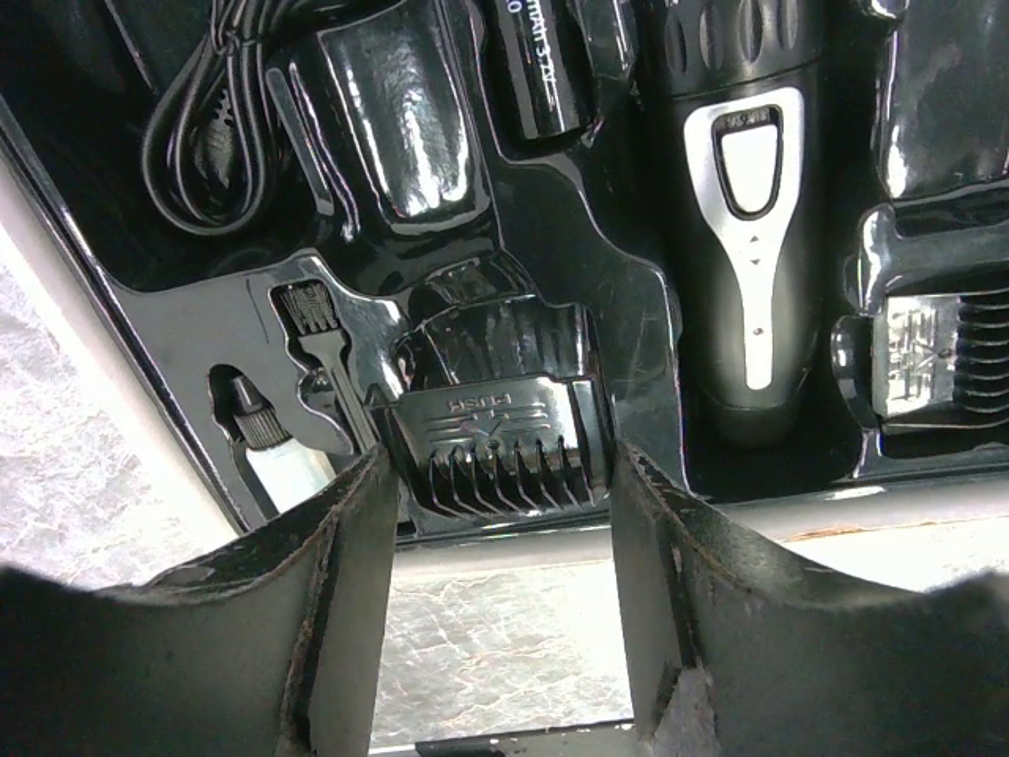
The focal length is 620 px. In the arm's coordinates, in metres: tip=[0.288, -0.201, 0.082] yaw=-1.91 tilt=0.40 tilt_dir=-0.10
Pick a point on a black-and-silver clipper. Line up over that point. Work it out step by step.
Black-and-silver clipper: pixel (730, 63)
Going straight down, the gripper lands at: (506, 458)
Offset right in the image: about 0.043 m
Offset up in the image: about 0.084 m
Image right, in the arm's axes = (cos(yaw), sin(yaw)) = (cos(-1.91), sin(-1.91)) = (-0.333, -0.943)
Image up, in the arm's axes = (-sin(yaw), cos(yaw)) = (0.943, -0.333)
Move = offset right * image right + offset up * image up = 0.043 * (-0.333, -0.943) + 0.084 * (0.943, -0.333) = (0.065, -0.069) m
New position = tip + move = (0.288, -0.201) + (0.065, -0.069) = (0.353, -0.270) m
Length of the move = sqrt(0.065^2 + (-0.069)^2) = 0.095 m
Lined up before moving (within 0.02 m)? 0.095 >= 0.02, so no
